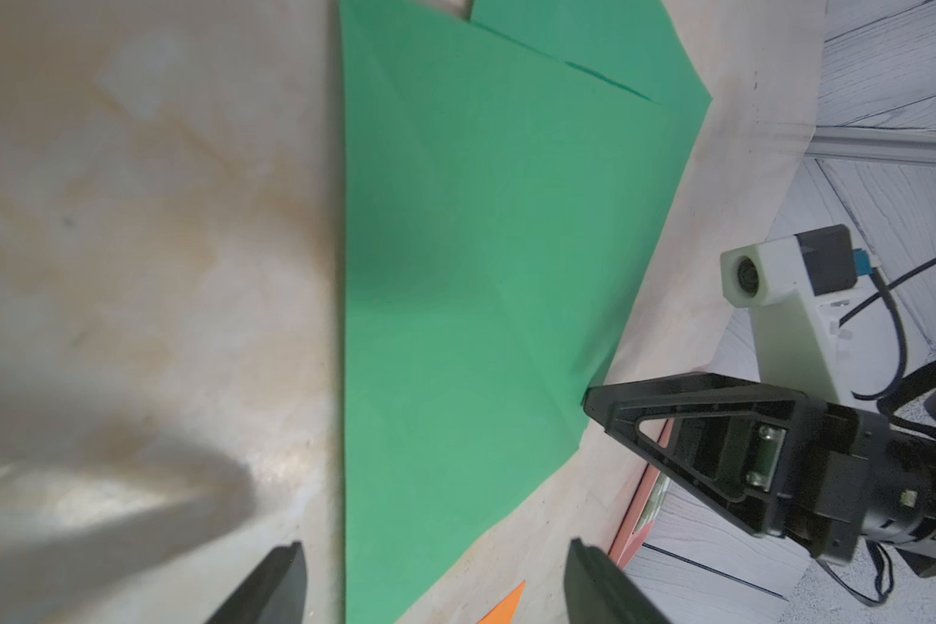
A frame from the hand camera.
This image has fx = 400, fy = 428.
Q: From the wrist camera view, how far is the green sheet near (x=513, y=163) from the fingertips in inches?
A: 4.0 inches.
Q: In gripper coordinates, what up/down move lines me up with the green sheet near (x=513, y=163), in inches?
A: Up by 2.9 inches.
